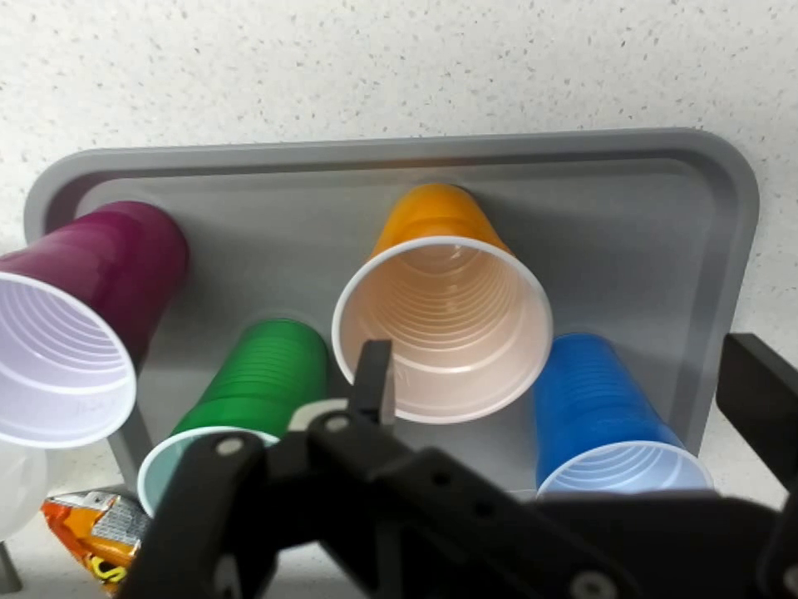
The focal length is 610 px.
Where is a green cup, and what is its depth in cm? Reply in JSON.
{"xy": [268, 379], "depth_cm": 32.3}
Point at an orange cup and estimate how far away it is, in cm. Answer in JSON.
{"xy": [442, 294], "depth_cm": 35.4}
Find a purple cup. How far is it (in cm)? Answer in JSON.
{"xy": [28, 327], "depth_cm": 30.3}
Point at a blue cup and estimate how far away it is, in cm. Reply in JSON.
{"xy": [608, 446], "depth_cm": 29.1}
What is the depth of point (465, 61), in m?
0.315
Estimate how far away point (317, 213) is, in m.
0.353
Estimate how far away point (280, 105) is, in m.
0.324
